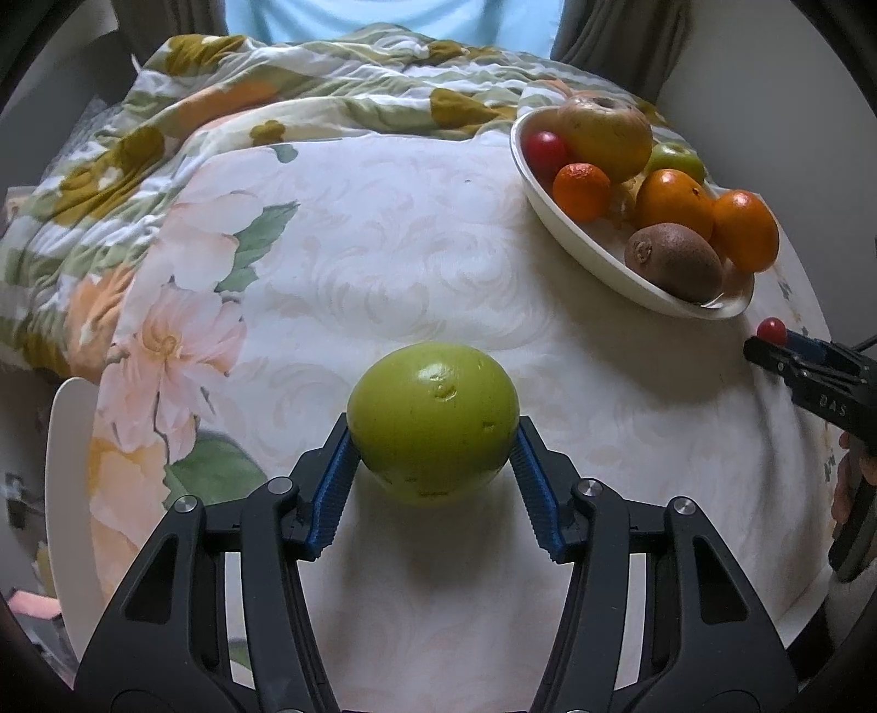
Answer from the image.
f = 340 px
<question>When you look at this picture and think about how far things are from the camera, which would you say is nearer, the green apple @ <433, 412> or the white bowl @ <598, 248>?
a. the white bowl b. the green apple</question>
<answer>b</answer>
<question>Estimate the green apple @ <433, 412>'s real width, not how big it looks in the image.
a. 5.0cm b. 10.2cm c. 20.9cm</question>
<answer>a</answer>
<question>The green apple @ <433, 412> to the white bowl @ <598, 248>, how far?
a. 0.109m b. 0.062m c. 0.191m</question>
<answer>a</answer>
